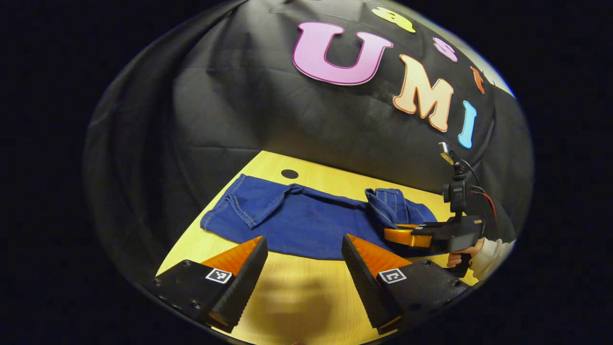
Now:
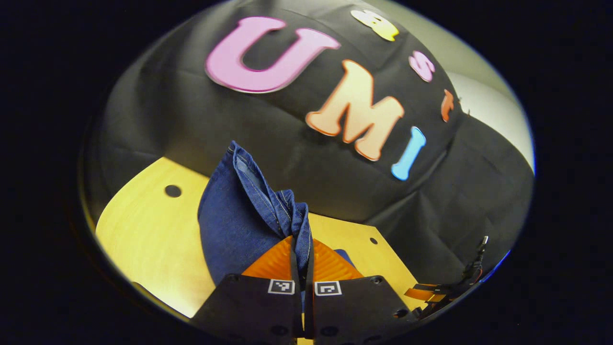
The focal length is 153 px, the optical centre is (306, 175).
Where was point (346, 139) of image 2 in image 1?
[422, 115]
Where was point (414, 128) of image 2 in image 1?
[464, 102]
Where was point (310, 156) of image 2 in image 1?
[400, 132]
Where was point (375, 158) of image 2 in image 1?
[445, 129]
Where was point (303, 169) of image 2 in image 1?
[397, 143]
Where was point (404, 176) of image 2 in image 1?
[469, 144]
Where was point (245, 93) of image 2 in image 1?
[342, 85]
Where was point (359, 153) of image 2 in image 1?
[433, 126]
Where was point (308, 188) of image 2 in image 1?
[401, 159]
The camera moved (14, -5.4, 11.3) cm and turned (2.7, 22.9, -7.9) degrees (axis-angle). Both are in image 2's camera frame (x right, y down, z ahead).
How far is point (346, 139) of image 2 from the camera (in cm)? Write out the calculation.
Match in image 1: (422, 115)
Lens distortion: too large to triangulate
Depth by eye ≈ 43.4 cm
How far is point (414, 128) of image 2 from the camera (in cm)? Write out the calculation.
Match in image 1: (464, 102)
Lens distortion: too large to triangulate
Depth by eye ≈ 44.8 cm
